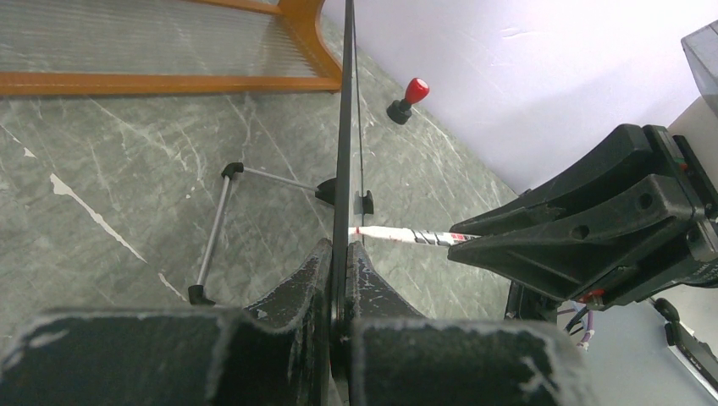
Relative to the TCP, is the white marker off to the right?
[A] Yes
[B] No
A
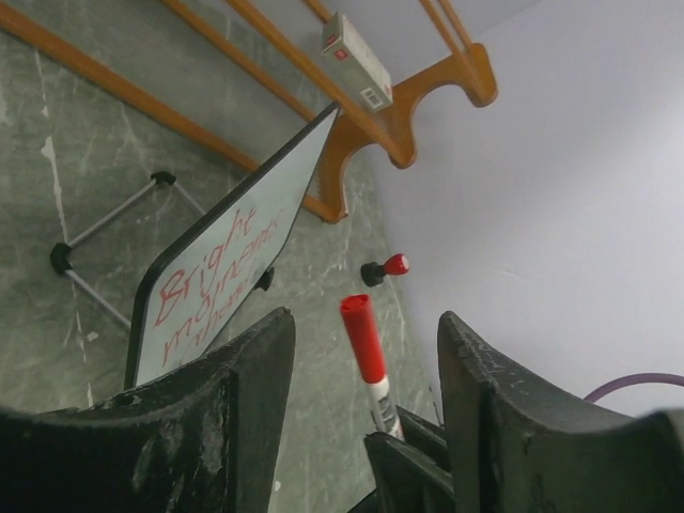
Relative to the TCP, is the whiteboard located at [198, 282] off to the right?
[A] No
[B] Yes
A
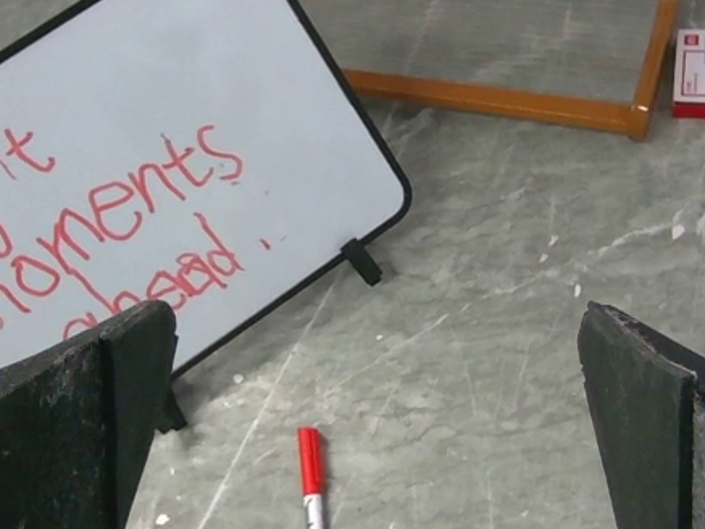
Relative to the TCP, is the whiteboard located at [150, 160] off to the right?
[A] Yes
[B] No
B
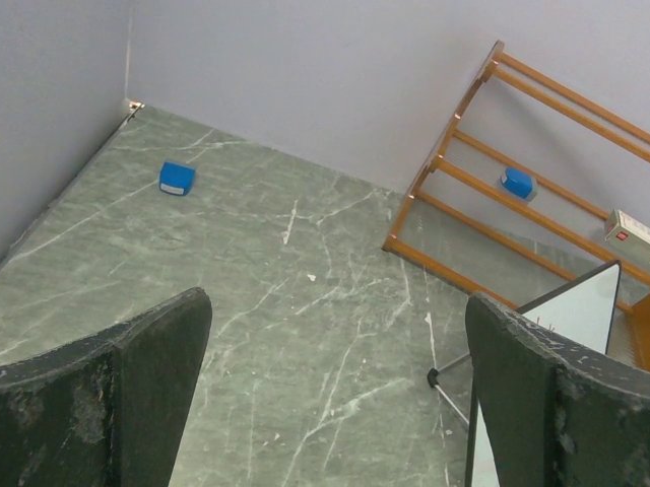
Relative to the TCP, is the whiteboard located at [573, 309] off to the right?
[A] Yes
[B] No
A
